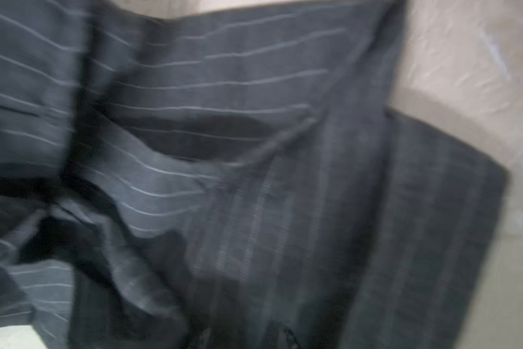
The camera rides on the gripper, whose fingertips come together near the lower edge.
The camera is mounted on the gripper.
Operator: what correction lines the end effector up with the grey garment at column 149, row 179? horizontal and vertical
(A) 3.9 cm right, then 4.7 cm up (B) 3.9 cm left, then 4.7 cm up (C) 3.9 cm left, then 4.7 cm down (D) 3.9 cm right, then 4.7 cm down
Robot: (B)
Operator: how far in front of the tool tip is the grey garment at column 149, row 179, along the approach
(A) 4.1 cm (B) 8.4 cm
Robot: (A)
